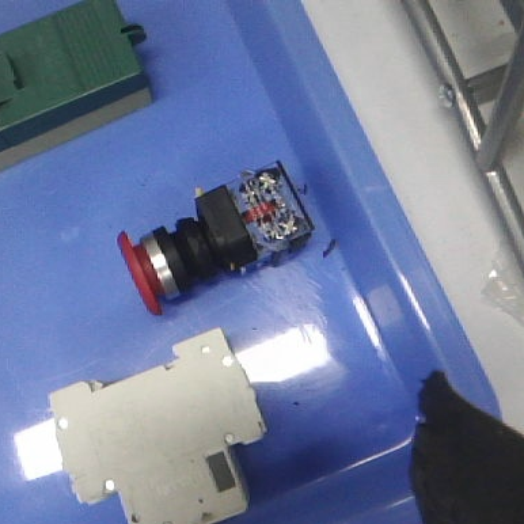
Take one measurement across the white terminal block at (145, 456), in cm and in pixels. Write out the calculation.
Real span ~ 7.6 cm
Opposite edges: (72, 486), (260, 411)
Span in the image = sqrt((260 - 72)**2 + (486 - 411)**2) = 202 px
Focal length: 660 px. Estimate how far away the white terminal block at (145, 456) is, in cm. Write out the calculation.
Distance from the camera = focal length * real span / span in the image = 660 * 7.6 / 202 = 24.8 cm
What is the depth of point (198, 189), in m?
0.286
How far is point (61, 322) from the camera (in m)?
0.299
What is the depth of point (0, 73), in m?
0.287
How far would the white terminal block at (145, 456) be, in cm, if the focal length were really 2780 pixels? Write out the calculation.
Distance from the camera = focal length * real span / span in the image = 2780 * 7.6 / 202 = 104.6 cm
